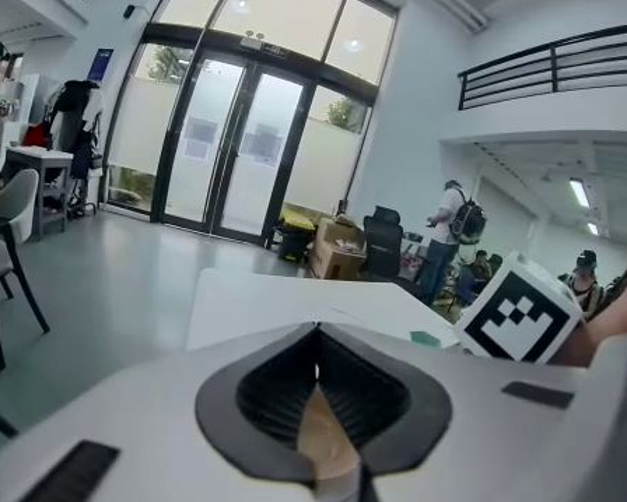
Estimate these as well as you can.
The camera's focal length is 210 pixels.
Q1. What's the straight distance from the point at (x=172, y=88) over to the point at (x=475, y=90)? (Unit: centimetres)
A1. 444.9 centimetres

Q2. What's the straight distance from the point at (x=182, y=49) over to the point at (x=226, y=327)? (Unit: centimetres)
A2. 351.0 centimetres

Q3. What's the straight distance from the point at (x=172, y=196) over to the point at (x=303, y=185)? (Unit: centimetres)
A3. 181.2 centimetres

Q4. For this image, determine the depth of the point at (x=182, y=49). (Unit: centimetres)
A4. 178.1 centimetres

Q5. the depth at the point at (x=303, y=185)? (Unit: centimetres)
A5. 285.1 centimetres

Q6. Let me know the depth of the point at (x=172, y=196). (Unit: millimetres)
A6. 2489 millimetres

